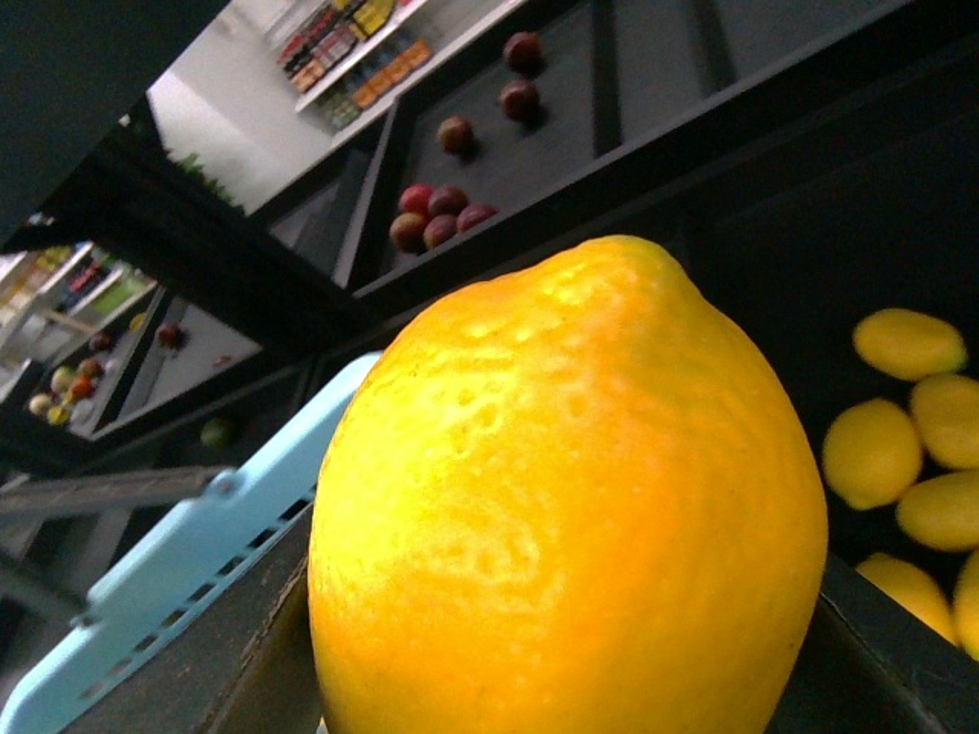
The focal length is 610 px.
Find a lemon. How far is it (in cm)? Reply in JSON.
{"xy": [566, 490], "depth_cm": 5.8}
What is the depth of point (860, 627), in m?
0.069
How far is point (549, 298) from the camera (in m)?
0.070
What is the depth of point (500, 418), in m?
0.062
